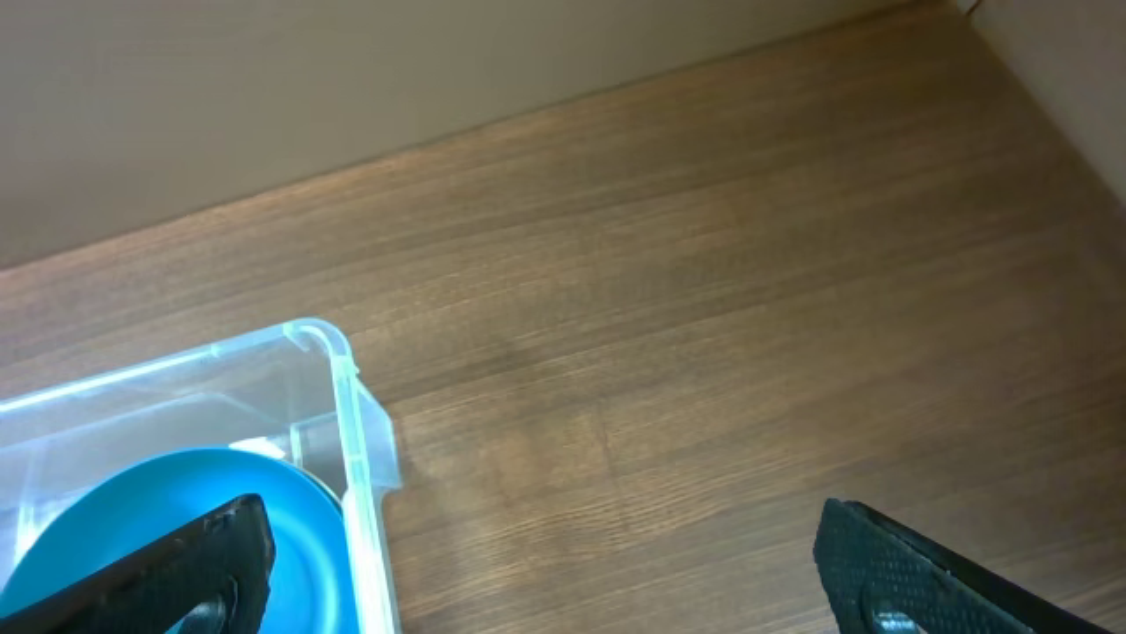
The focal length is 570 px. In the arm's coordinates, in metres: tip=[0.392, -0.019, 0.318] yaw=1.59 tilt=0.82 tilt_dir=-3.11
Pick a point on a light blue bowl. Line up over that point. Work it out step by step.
Light blue bowl: pixel (182, 483)
Going straight down, the gripper lands at: (567, 547)
Offset right in the picture ≈ -0.250 m
Offset up in the picture ≈ 0.036 m
Picture right, in the arm's axes = (cos(yaw), sin(yaw)) = (cos(1.59), sin(1.59)) = (-0.019, 1.000)
Picture up, in the arm's axes = (-sin(yaw), cos(yaw)) = (-1.000, -0.019)
Move = offset right × picture right + offset up × picture up = -0.250 × (-0.019, 1.000) + 0.036 × (-1.000, -0.019) = (-0.031, -0.251) m
New position = tip + move = (0.392, -0.019) + (-0.031, -0.251) = (0.361, -0.270) m
Distance to move = √((-0.031)² + (-0.251)²) = 0.253 m
Lined up before the move (within 0.02 m)? 0.253 ≥ 0.02, so no
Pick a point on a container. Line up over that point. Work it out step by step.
Container: pixel (259, 393)
Going straight down, the gripper lands at: (567, 547)
Offset right in the picture ≈ -0.199 m
Offset up in the picture ≈ 0.091 m
Picture right, in the arm's axes = (cos(yaw), sin(yaw)) = (cos(1.59), sin(1.59)) = (-0.019, 1.000)
Picture up, in the arm's axes = (-sin(yaw), cos(yaw)) = (-1.000, -0.019)
Move = offset right × picture right + offset up × picture up = -0.199 × (-0.019, 1.000) + 0.091 × (-1.000, -0.019) = (-0.087, -0.201) m
New position = tip + move = (0.392, -0.019) + (-0.087, -0.201) = (0.305, -0.220) m
Distance to move = √((-0.087)² + (-0.201)²) = 0.219 m
Lined up before the move (within 0.02 m)? 0.219 ≥ 0.02, so no
